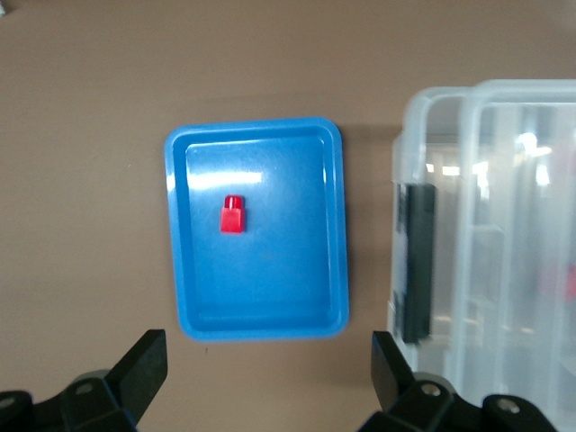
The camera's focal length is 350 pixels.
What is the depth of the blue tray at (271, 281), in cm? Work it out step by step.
Actual size ≈ 33.0 cm
Edges: (252, 121), (261, 339)
Size in pixels = √((261 - 252)² + (339 - 121)²) = 218 px
Distance from the camera = focal length · actual size / size in pixels = 350 · 33.0 / 218 = 53.0 cm
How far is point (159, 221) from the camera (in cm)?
55.5
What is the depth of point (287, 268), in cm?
55.7
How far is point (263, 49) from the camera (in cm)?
52.6
